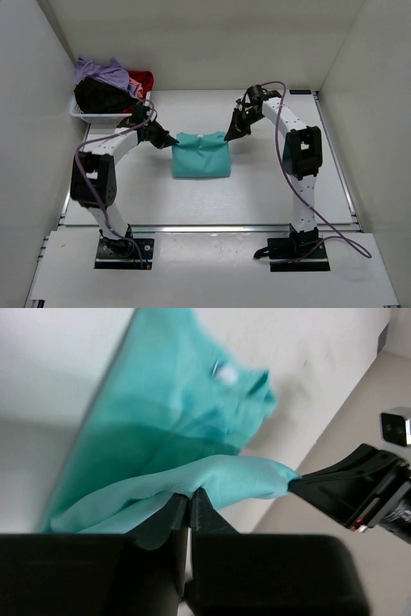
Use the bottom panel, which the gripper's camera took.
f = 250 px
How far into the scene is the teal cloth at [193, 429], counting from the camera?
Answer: Close to 0.263 m.
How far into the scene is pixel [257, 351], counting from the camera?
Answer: Close to 0.274 m.
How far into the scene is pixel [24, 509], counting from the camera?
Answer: Close to 0.194 m.
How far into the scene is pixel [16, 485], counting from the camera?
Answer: Close to 0.178 m.
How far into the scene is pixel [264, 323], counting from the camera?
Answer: Close to 0.256 m.
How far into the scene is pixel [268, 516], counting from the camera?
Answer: Close to 0.812 m.
